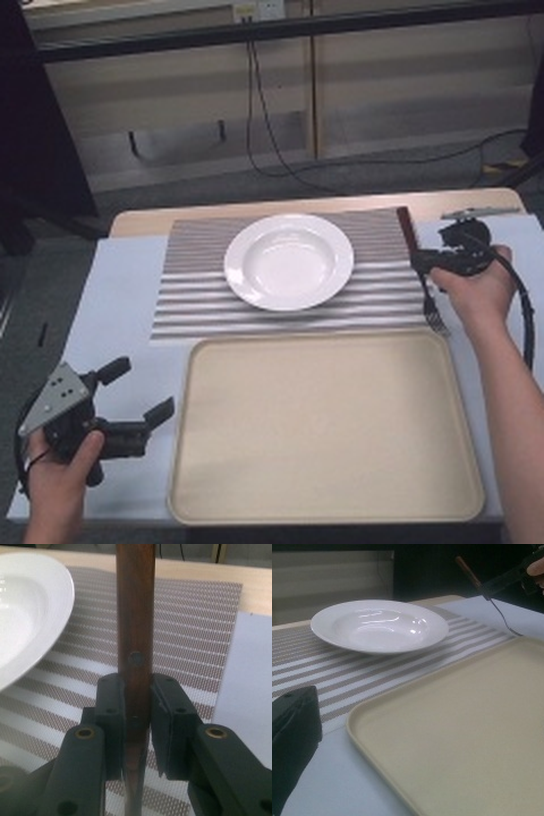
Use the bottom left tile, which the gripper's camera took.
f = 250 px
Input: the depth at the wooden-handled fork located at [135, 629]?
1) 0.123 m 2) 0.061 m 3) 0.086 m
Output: 3) 0.086 m
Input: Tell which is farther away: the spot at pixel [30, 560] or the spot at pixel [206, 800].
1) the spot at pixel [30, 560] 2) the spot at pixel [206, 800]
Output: 1) the spot at pixel [30, 560]
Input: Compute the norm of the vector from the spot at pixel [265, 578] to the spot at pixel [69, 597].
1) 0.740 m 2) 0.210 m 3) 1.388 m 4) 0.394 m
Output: 2) 0.210 m
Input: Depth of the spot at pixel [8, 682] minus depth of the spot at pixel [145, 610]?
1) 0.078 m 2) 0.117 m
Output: 1) 0.078 m
